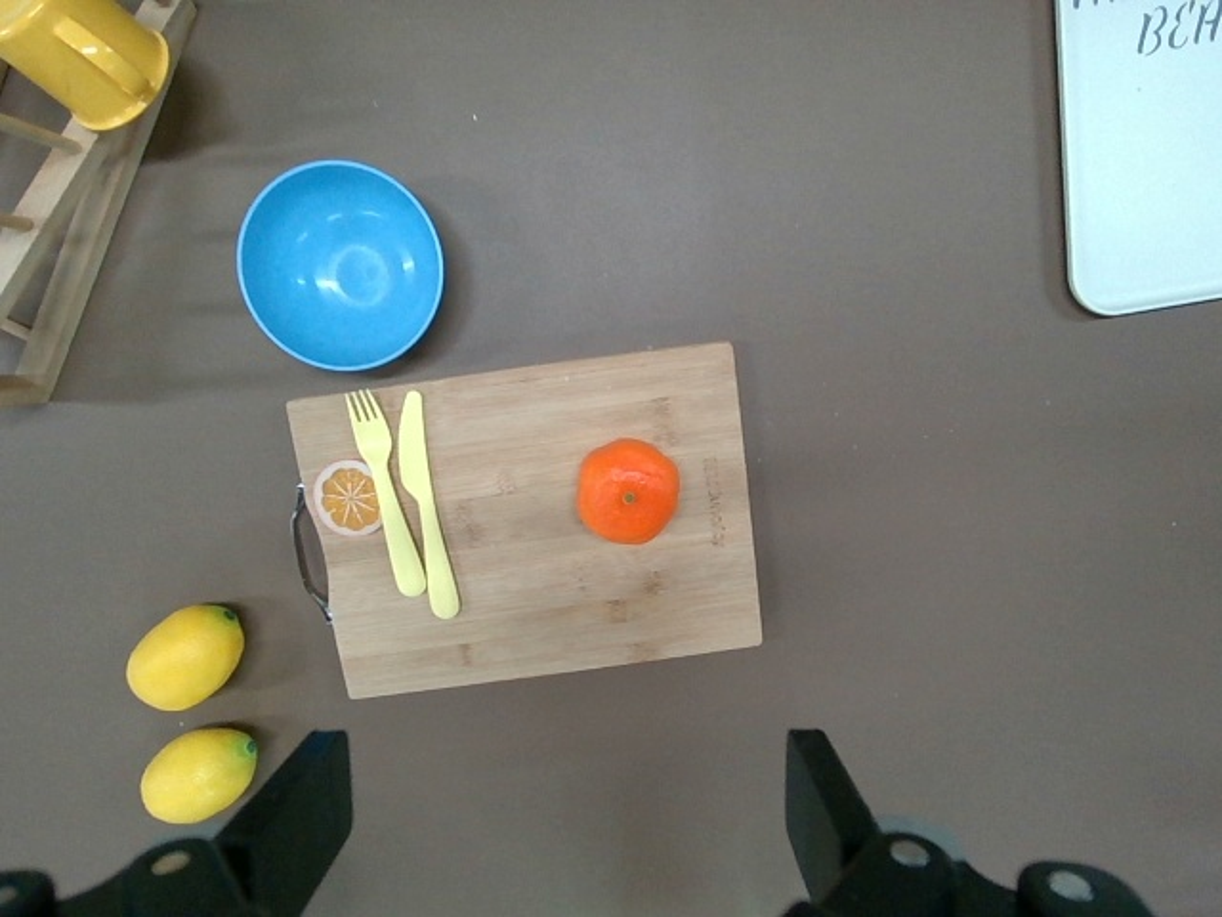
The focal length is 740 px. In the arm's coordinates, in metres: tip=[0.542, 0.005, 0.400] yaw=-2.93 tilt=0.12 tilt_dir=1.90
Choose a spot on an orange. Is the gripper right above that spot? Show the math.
Orange: at (625, 478)
Going straight down, the gripper lands at: (594, 450)
Gap right in the picture ~ 0.020 m
Gap up in the picture ~ -0.015 m
Picture right, in the arm's axes = (cos(yaw), sin(yaw)) = (cos(-2.93), sin(-2.93)) = (-0.978, -0.210)
Picture up, in the arm's axes = (-sin(yaw), cos(yaw)) = (0.210, -0.978)
Move = gap right * picture right + gap up * picture up = 0.020 * (-0.978, -0.210) + (-0.015) * (0.210, -0.978) = (-0.023, 0.010) m
Target = tip + move = (0.542, 0.005) + (-0.023, 0.010) = (0.519, 0.015) m
Length of the move = sqrt((-0.023)**2 + 0.010**2) = 0.025 m
Lined up (within 0.02 m)? 0.025 >= 0.02, so no
